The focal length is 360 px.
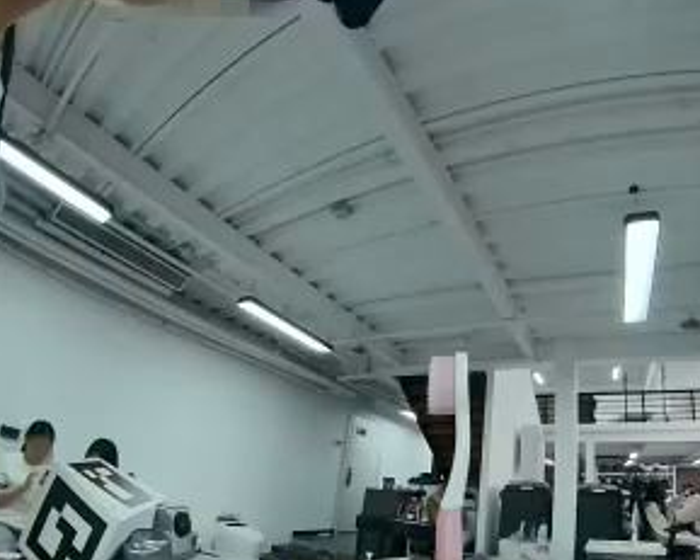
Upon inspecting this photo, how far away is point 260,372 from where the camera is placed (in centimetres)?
492.4

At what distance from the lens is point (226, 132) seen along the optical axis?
2.182 meters

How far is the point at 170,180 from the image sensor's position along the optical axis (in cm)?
262.0

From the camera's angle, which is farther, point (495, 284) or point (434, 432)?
point (434, 432)

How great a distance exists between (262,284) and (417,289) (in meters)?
1.515

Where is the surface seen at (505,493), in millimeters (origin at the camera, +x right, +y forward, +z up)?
(1572, 3141, -2221)

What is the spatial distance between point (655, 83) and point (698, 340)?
2.867 metres

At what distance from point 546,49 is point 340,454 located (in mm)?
5589

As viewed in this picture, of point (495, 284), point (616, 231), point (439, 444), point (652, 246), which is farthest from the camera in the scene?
point (439, 444)

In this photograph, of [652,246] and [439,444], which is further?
[439,444]

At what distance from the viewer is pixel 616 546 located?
1.987 metres

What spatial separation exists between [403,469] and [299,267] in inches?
144.14

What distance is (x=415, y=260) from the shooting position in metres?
2.877

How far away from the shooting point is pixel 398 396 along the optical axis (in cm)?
501.9

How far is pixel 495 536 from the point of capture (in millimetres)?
2999

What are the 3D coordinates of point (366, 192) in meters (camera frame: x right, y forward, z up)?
(0.096, 2.386, 0.549)

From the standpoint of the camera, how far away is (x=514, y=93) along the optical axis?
5.119ft

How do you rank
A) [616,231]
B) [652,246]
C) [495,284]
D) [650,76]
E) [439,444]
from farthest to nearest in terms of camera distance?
[439,444], [495,284], [616,231], [652,246], [650,76]

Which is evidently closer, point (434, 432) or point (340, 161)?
point (340, 161)

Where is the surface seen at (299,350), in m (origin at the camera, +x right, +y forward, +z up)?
(-0.695, 4.938, -0.911)

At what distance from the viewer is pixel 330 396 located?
5.664m

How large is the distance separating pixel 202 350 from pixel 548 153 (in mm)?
4126

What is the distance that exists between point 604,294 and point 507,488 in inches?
89.72
